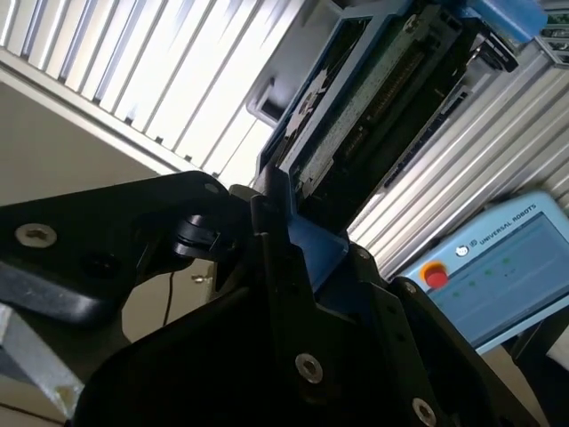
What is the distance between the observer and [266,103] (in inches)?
15.66

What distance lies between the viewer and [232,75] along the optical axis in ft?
1.288

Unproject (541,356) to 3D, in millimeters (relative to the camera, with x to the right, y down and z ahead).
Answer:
(537, 298, 724)

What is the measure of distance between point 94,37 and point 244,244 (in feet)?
1.243

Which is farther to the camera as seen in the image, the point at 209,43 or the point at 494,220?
the point at 494,220

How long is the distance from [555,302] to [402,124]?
0.557 m

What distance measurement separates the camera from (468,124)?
1.392ft

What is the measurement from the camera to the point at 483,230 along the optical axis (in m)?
0.462

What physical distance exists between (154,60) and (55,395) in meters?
0.394

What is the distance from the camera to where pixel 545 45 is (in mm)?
369

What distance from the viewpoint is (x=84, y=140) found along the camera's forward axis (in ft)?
1.404

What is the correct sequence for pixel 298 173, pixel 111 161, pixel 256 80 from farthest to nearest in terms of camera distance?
pixel 111 161
pixel 256 80
pixel 298 173

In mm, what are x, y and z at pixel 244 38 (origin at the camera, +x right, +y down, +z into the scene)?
(-43, -187, 375)

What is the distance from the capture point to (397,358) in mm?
76

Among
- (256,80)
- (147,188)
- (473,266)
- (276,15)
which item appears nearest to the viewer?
(147,188)

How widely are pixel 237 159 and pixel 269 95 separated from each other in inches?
3.52

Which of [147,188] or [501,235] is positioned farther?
[501,235]

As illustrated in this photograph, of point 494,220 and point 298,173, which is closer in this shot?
point 298,173

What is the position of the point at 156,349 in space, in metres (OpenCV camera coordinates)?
(-0.023, 0.024, 0.063)

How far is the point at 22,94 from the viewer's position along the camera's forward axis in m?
0.403

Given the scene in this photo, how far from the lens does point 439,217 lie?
1.598 feet

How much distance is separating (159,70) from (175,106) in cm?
4.1

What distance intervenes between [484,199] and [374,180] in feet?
1.365
